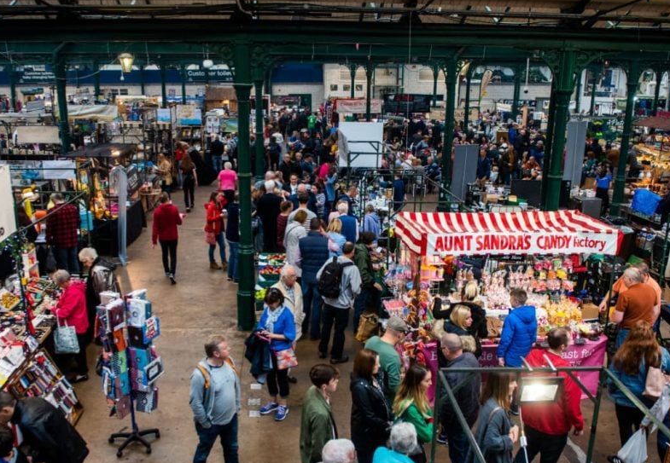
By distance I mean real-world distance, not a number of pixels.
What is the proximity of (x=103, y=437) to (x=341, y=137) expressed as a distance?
9766 mm

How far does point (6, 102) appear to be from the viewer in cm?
4048

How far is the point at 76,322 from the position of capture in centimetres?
769

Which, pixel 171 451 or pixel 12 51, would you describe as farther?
pixel 12 51

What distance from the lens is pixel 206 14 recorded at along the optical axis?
865 cm

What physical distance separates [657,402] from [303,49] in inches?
550

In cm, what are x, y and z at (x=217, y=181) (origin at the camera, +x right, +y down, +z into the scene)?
(-419, -179, 2188)

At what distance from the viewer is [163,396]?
7.54 metres

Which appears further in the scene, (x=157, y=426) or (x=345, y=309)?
(x=345, y=309)

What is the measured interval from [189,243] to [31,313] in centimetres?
666

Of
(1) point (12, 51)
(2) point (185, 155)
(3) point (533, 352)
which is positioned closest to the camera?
(3) point (533, 352)

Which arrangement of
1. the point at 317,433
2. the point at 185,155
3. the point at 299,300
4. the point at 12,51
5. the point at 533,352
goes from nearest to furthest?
the point at 317,433
the point at 533,352
the point at 299,300
the point at 185,155
the point at 12,51

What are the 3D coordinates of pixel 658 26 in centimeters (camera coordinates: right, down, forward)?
(520, -329, 1019)

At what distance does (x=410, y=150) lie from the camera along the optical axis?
970 inches

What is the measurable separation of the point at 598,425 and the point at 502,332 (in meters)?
1.61

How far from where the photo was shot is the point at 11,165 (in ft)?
41.7

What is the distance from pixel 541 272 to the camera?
8.56 m

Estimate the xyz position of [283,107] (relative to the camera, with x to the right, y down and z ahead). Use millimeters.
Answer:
(-3489, -8383, 41950)

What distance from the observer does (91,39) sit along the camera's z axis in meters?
8.67

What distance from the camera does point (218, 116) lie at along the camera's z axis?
2742 cm

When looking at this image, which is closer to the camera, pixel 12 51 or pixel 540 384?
pixel 540 384

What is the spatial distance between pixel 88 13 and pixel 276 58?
112 inches

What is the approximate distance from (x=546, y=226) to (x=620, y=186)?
9731 millimetres
